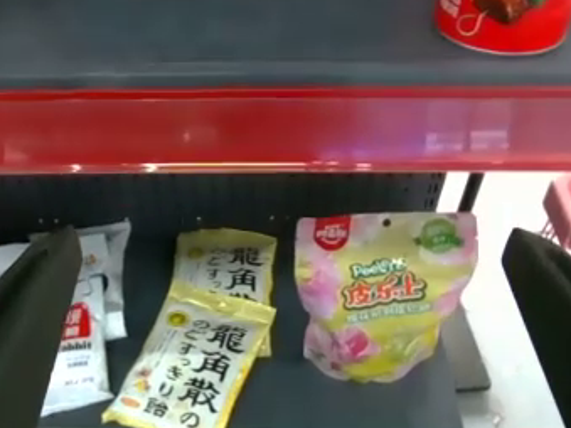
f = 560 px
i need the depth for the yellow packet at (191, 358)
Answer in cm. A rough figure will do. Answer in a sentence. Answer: Along the camera's viewing axis, the yellow packet at (191, 358) is 62 centimeters out.
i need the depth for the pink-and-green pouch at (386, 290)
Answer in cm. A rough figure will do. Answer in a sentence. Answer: Along the camera's viewing axis, the pink-and-green pouch at (386, 290) is 54 centimeters out.
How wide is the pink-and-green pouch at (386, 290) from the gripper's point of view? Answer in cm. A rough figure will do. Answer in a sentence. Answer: The true width of the pink-and-green pouch at (386, 290) is 16 centimeters.
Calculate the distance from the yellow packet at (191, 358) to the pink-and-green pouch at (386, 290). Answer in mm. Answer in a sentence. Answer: Taking depth into account, the yellow packet at (191, 358) and the pink-and-green pouch at (386, 290) are 226 millimeters apart.
